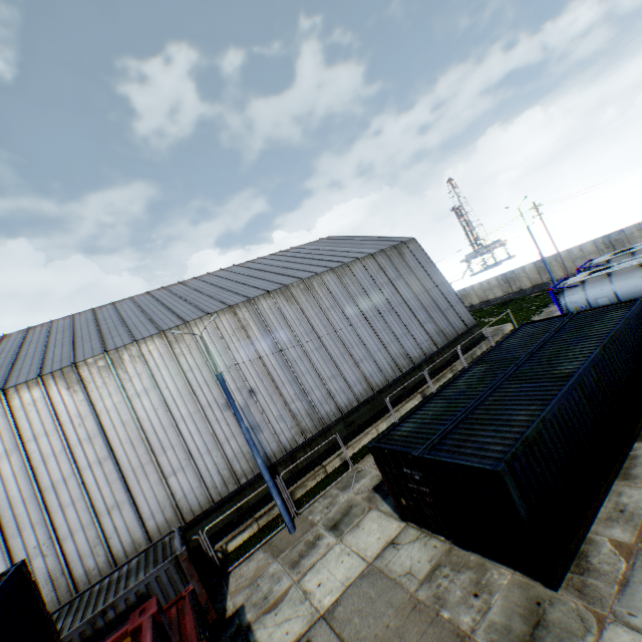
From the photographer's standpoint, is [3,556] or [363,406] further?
[363,406]

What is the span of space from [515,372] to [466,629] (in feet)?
26.9

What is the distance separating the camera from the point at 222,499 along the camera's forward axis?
16062 millimetres

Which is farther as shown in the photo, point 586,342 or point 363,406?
point 363,406

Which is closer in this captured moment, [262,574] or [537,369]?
[537,369]

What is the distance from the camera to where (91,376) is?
16531mm

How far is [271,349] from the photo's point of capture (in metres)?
20.6

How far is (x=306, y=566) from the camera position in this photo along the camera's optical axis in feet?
38.7

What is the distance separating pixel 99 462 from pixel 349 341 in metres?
15.6

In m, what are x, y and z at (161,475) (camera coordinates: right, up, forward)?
(-7.80, -7.56, 15.65)

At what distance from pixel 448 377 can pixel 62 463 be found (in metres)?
23.5

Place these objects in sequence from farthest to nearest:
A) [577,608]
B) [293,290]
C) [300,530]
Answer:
[293,290], [300,530], [577,608]

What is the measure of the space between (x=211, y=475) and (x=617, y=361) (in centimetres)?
1805

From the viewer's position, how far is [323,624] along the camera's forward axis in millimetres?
9188

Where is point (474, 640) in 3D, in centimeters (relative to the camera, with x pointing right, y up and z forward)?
(340, -706, 710)

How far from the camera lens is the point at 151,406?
55.4ft

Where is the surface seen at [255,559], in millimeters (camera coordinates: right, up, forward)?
(-2787, -10107, 13617)

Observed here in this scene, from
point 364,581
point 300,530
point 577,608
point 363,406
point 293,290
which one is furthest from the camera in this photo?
point 293,290

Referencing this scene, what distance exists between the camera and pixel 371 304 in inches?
987

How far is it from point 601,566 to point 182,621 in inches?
386

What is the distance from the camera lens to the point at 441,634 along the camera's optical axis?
7.52 metres

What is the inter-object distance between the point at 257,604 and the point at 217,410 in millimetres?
9055

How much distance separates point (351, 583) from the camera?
10117 mm
